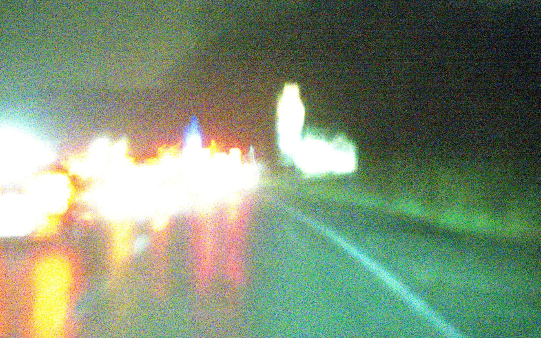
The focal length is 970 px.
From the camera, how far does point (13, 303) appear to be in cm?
995

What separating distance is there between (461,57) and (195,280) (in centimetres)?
3386

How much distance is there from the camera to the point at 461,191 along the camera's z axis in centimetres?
2564

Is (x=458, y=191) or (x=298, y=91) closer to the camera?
(x=458, y=191)

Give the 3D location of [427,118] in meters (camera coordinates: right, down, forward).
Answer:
(5.57, -1.64, 33.84)

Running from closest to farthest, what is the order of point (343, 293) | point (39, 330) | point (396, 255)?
1. point (39, 330)
2. point (343, 293)
3. point (396, 255)

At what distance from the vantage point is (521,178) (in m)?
25.0

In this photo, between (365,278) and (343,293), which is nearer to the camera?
(343,293)

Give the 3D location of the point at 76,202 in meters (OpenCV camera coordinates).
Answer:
(-3.11, 0.59, 15.63)

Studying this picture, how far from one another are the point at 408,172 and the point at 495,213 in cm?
843

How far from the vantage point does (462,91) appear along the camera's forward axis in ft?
142

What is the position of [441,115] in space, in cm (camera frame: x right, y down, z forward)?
(602, -174, 3363)

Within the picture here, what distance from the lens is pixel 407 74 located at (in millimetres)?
50323

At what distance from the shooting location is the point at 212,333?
8420mm

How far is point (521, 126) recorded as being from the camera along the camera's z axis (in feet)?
81.5

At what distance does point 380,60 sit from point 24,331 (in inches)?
2121

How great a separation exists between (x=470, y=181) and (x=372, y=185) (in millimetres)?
11865

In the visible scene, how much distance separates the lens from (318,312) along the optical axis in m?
9.39

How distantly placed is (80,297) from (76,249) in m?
5.35

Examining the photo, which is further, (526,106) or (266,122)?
(266,122)

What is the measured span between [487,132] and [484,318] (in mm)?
17271

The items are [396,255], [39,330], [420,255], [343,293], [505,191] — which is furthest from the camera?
[505,191]

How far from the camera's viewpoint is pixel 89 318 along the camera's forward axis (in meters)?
9.04
